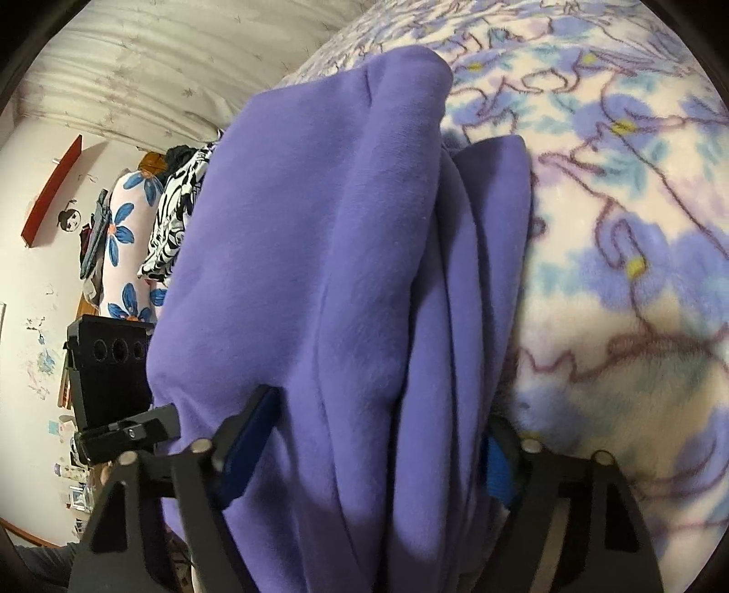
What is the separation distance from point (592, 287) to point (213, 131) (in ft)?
5.395

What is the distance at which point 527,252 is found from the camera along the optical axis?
0.335ft

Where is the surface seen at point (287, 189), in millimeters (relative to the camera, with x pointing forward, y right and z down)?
(107, -33, -53)

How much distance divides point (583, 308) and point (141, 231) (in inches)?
44.74

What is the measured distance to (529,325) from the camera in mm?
95

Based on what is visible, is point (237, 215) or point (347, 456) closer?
point (347, 456)

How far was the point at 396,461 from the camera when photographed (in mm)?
80

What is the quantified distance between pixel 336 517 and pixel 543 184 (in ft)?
0.535

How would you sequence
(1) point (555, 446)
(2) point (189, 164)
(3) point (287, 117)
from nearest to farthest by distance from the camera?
(1) point (555, 446) → (3) point (287, 117) → (2) point (189, 164)

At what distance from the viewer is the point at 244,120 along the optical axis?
0.129m

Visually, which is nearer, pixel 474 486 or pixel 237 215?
pixel 474 486

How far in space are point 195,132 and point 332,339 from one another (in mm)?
1628

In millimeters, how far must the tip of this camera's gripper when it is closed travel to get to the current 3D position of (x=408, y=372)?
49

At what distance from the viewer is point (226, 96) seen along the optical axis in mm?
932

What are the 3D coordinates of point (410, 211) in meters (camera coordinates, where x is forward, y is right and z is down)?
(0.078, 0.013, -0.030)

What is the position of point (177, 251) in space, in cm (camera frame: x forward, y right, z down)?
(43.8, -36.2, -12.0)

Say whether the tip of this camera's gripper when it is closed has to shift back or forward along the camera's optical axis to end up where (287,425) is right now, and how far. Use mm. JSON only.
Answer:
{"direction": "back", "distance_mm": 30}

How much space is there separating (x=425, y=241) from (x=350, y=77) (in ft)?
0.296

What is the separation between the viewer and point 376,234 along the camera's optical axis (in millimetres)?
78

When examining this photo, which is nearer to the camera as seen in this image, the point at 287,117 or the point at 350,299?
the point at 350,299

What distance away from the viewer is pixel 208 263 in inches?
4.83

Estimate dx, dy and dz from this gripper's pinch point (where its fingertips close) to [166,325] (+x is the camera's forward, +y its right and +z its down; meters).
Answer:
(0.001, -0.115, -0.030)

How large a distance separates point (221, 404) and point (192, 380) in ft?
0.066

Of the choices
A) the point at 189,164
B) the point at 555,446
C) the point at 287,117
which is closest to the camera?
the point at 555,446

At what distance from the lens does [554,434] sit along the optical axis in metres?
0.075

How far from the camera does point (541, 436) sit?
0.258 ft

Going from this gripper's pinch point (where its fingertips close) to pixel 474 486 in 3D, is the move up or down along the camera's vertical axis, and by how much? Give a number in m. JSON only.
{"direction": "down", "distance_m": 0.025}
